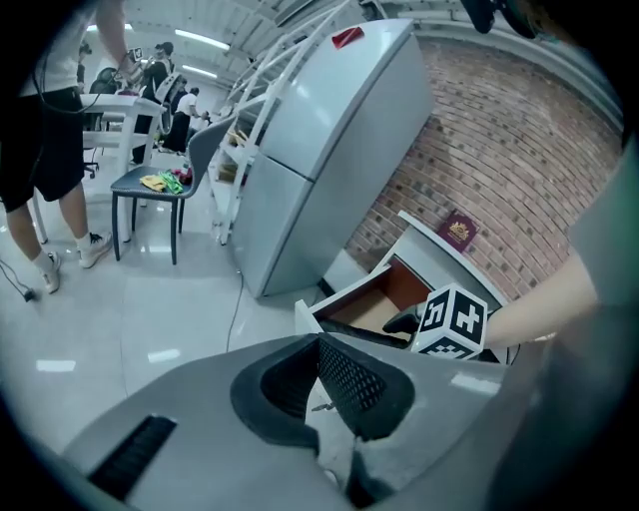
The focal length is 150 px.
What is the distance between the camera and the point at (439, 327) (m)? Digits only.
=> 0.132
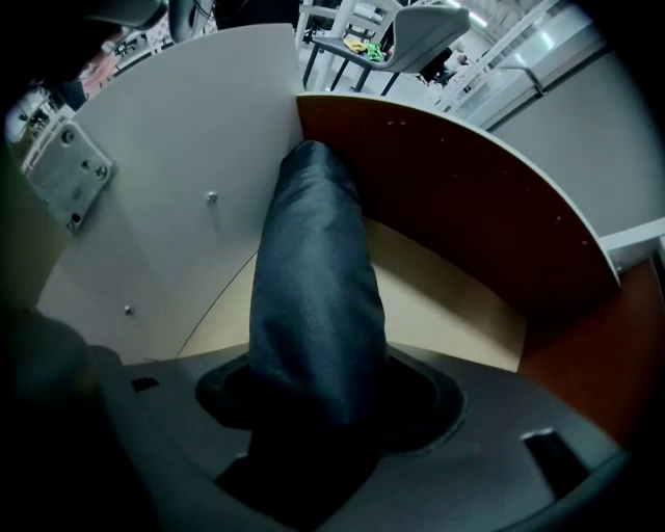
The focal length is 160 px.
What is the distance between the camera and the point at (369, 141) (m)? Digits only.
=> 0.087
